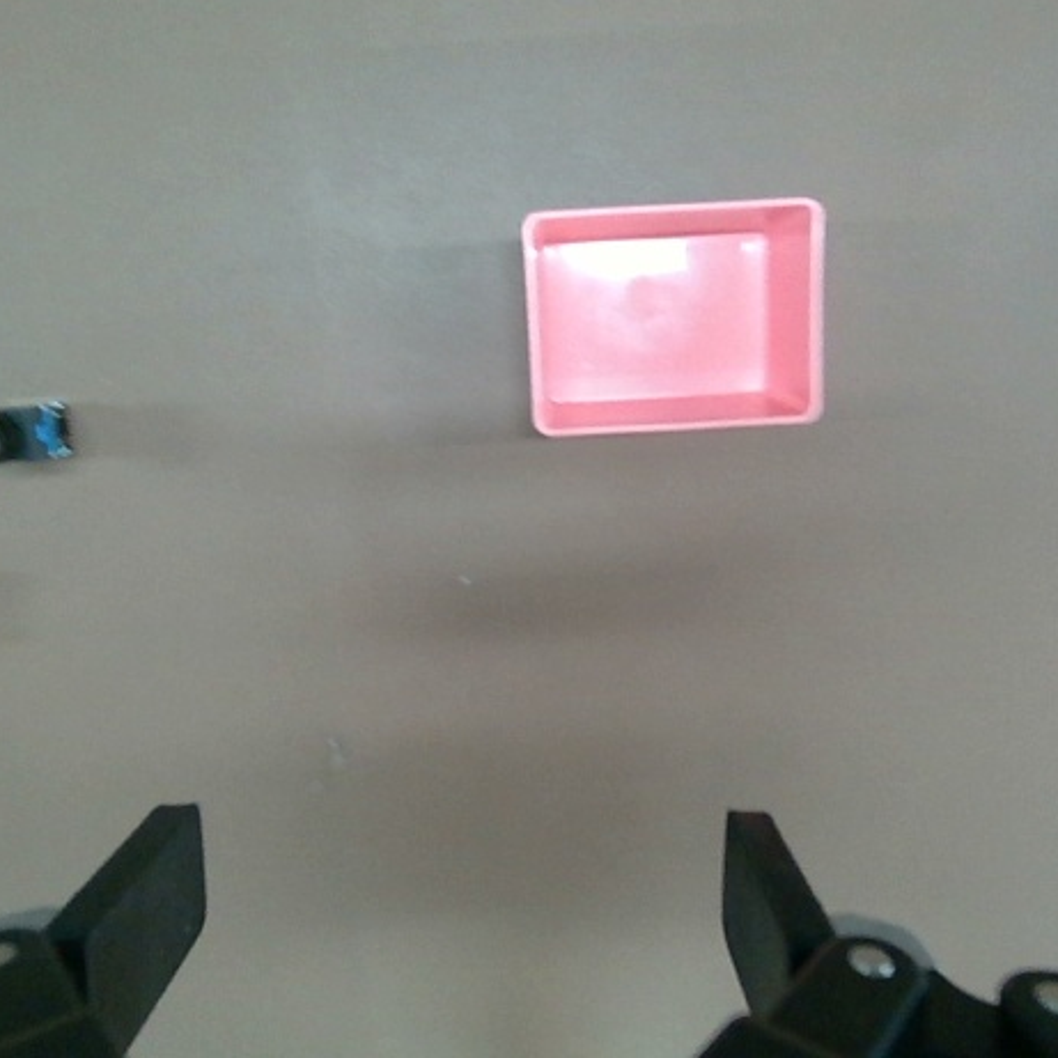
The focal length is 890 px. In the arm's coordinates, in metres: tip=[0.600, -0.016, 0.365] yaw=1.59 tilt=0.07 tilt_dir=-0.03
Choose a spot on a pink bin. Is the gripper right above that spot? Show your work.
Pink bin: pixel (675, 313)
Where the gripper would land: (509, 498)
Offset right in the image ≈ 0.096 m
Offset up in the image ≈ 0.106 m
Image right, in the arm's axes = (cos(yaw), sin(yaw)) = (cos(1.59), sin(1.59)) = (-0.019, 1.000)
Image up, in the arm's axes = (-sin(yaw), cos(yaw)) = (-1.000, -0.019)
Move = offset right × image right + offset up × image up = 0.096 × (-0.019, 1.000) + 0.106 × (-1.000, -0.019) = (-0.108, 0.094) m
Target = tip + move = (0.600, -0.016) + (-0.108, 0.094) = (0.492, 0.078) m
Distance to move = √((-0.108)² + 0.094²) = 0.143 m
Lined up (within 0.02 m)? 0.143 ≥ 0.02, so no
